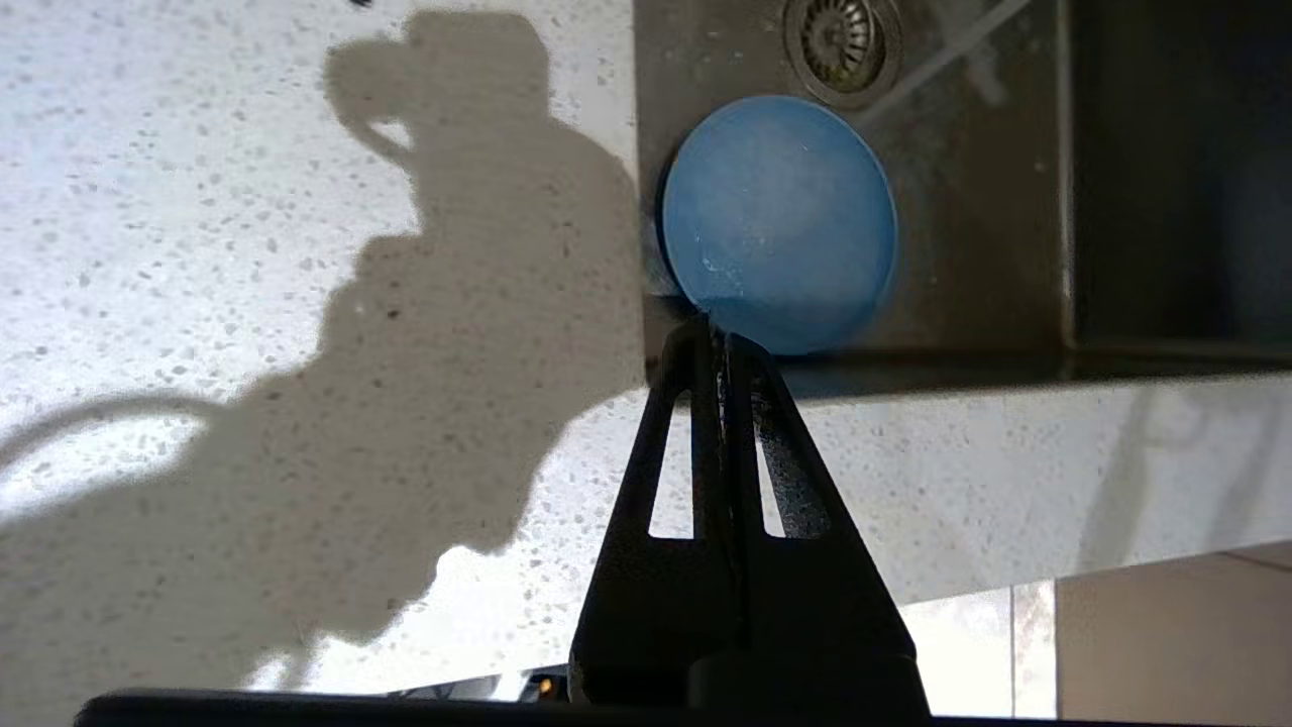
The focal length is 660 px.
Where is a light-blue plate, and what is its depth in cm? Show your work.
Pixel: (780, 222)
Edges: (669, 166), (893, 278)
Size in pixels = √((893 − 669)² + (278 − 166)²) = 250 px
True size ≈ 20.2 cm
Distance = focal length × true size / size in pixels = 660 × 20.2 / 250 = 53.3 cm
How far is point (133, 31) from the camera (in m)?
0.214
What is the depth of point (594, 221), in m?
0.263
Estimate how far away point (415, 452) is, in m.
0.241
